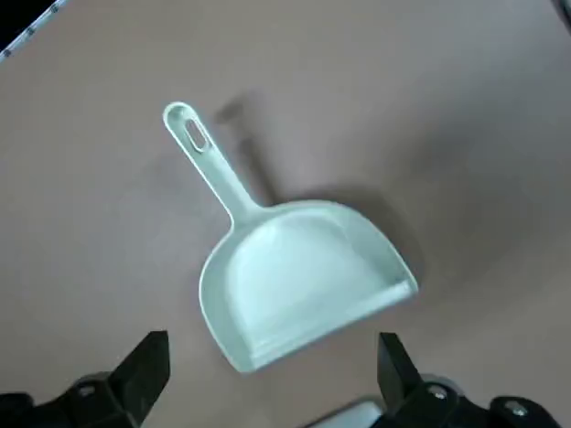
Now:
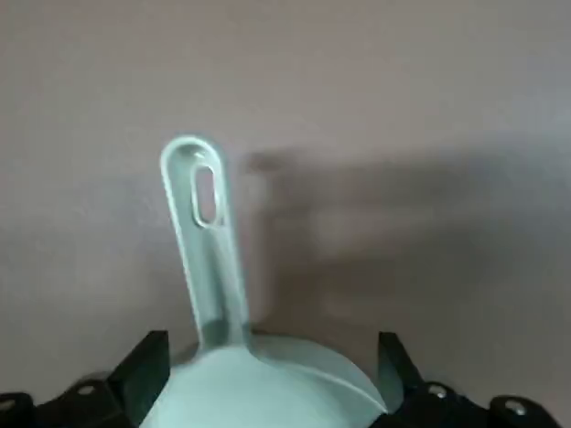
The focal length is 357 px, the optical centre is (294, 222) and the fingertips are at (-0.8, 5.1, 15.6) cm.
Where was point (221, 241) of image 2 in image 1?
[216, 157]
